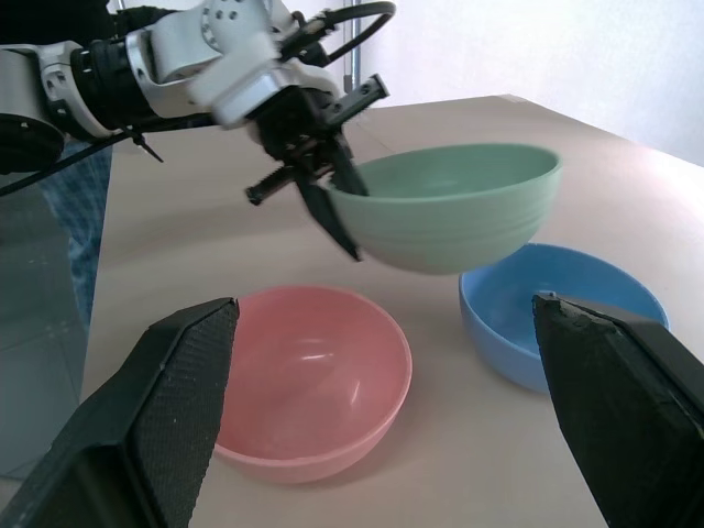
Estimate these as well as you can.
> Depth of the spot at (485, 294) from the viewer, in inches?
13.2 in.
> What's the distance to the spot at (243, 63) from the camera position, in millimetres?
227 mm.
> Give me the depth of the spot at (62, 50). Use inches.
11.2 in.
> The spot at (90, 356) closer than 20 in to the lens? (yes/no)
Yes.
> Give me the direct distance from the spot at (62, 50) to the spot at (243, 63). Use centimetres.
15.1 cm.
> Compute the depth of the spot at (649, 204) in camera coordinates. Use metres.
0.531 m.
